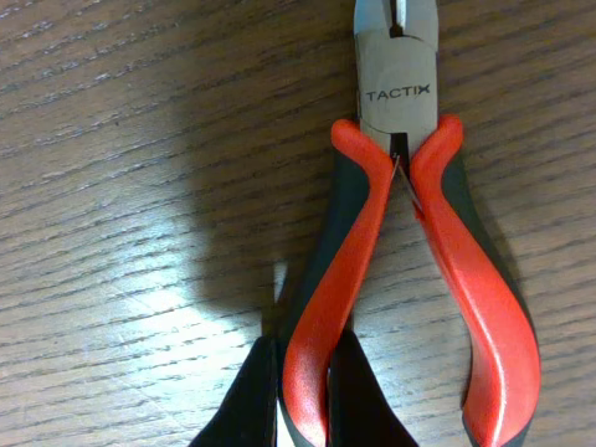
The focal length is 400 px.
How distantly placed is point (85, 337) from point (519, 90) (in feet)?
0.359

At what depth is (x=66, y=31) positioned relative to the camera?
7.1 cm

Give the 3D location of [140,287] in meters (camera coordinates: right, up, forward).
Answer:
(-0.037, -0.015, 0.092)

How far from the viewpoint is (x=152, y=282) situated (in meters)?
0.091

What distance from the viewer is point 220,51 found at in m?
0.073

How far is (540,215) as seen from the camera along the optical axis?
3.34 inches

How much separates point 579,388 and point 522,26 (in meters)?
0.086

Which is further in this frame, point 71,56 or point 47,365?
point 47,365

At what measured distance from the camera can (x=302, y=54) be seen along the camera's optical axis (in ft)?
0.240

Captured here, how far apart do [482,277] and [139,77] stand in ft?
0.251

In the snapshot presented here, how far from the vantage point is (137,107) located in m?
0.077

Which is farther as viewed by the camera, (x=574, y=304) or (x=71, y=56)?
(x=574, y=304)

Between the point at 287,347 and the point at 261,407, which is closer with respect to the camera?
the point at 261,407

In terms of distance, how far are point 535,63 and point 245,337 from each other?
0.269 ft

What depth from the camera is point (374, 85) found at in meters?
0.072

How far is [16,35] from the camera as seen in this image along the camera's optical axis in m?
0.071

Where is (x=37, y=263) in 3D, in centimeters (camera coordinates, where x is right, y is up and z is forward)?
(-6.0, -0.9, 8.9)

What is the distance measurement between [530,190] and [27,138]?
0.102m

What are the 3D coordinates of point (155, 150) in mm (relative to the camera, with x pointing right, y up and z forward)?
(-29, 15, 80)

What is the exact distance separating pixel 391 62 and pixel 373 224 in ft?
0.096

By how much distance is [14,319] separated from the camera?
95mm
